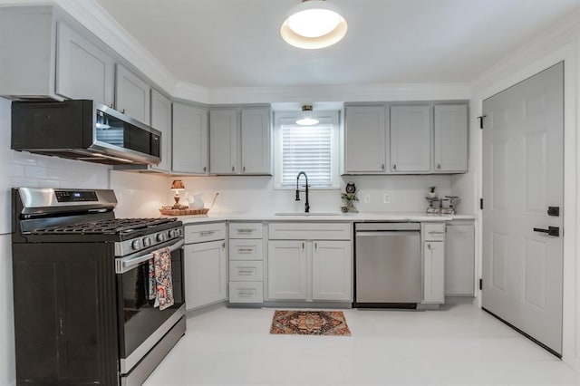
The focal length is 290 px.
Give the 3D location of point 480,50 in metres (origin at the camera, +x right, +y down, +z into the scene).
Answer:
(1.59, -1.19, 2.39)

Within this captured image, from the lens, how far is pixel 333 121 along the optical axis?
11.8 ft

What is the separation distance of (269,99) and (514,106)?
232 cm

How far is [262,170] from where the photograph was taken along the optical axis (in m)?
3.27

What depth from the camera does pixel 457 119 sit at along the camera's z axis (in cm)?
315

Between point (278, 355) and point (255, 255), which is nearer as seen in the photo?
point (278, 355)

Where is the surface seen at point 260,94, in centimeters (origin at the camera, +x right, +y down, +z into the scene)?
(-33, -111, 322)

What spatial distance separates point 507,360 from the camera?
205 cm

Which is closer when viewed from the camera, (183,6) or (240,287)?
(183,6)

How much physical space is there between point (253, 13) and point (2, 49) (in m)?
1.43

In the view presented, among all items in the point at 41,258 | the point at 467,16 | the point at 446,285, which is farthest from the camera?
the point at 446,285

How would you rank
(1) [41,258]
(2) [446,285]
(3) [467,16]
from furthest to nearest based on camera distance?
(2) [446,285]
(3) [467,16]
(1) [41,258]

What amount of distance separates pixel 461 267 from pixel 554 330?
926 millimetres

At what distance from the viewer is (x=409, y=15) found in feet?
6.28

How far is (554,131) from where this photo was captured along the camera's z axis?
210 centimetres

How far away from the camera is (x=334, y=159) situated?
141 inches

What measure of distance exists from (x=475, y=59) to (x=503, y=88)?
0.40 meters

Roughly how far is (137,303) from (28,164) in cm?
107

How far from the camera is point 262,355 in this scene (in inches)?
83.3

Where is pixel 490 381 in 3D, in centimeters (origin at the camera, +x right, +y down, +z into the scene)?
(127, 120, 182)

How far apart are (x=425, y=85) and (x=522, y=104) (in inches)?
37.6

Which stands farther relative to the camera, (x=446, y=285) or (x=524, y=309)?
(x=446, y=285)

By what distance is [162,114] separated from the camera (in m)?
2.87
